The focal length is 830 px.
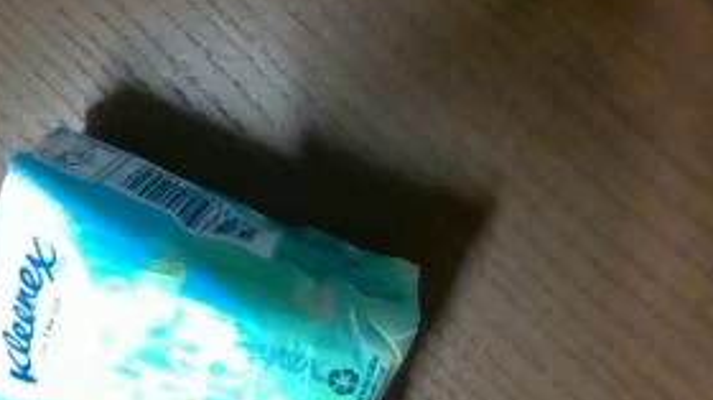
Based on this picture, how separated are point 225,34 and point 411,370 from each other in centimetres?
7.3

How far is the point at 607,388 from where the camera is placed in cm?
16.0

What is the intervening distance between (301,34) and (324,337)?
5.4cm

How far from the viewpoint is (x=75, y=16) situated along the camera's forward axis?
152mm

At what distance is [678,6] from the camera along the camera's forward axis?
14.0 centimetres

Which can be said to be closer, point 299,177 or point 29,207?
point 29,207

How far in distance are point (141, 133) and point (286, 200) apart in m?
0.03

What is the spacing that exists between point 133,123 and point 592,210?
0.08 metres

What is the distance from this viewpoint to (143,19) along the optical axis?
151mm

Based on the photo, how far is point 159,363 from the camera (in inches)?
5.22

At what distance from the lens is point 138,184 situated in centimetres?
14.0

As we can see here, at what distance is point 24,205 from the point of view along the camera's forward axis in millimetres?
132

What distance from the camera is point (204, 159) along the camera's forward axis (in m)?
0.16

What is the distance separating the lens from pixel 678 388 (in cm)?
15.8

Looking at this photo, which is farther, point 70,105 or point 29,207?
point 70,105

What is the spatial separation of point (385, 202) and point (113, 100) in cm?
5.6

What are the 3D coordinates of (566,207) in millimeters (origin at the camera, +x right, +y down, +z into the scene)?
(34, 1, 151)

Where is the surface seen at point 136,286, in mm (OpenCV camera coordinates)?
(-35, 14, 129)

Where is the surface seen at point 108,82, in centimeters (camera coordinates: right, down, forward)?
(-4.8, -2.3, 15.5)

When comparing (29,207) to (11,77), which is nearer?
(29,207)
